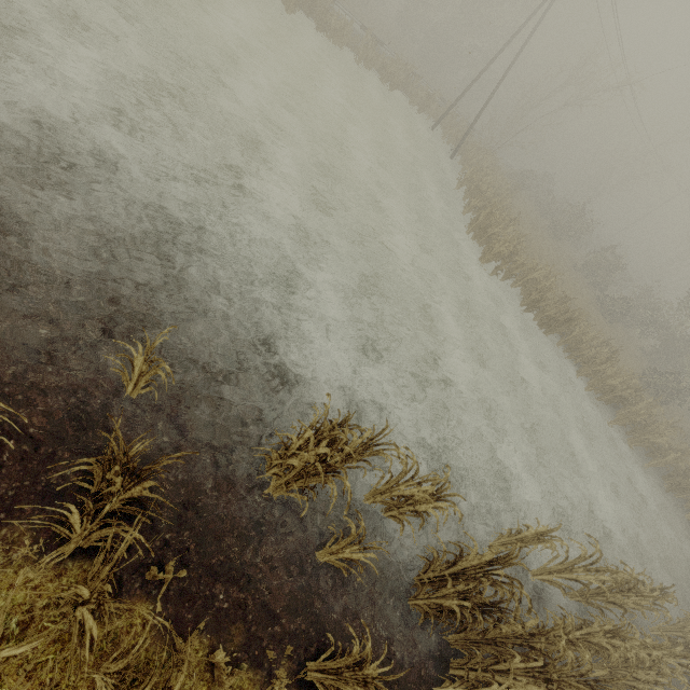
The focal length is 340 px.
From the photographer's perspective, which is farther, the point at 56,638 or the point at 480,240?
the point at 480,240

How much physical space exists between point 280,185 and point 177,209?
3817 millimetres

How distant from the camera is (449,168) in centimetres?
2428

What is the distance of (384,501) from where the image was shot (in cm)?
572

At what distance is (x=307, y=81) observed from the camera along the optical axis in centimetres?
1659

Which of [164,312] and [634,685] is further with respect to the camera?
[634,685]

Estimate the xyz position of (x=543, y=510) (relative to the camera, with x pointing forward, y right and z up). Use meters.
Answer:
(9.18, 5.29, -4.40)

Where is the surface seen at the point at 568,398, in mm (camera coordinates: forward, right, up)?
(14695, 9529, -2273)

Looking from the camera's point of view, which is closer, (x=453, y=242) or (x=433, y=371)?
(x=433, y=371)

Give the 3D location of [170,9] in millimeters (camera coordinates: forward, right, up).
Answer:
(11789, -5950, 11476)

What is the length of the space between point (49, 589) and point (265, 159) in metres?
10.5

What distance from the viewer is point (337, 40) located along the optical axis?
874 inches

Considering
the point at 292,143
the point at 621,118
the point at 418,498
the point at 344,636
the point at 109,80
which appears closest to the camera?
the point at 344,636

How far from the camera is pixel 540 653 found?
14.7ft

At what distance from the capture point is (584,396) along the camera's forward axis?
52.6 ft

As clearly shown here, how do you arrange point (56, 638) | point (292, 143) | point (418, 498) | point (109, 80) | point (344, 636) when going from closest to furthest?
point (56, 638), point (344, 636), point (418, 498), point (109, 80), point (292, 143)

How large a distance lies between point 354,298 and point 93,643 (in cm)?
763

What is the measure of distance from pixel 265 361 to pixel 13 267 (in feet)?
12.0

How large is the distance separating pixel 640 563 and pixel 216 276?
14915 mm

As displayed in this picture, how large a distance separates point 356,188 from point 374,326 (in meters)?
6.83

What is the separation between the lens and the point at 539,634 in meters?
4.59
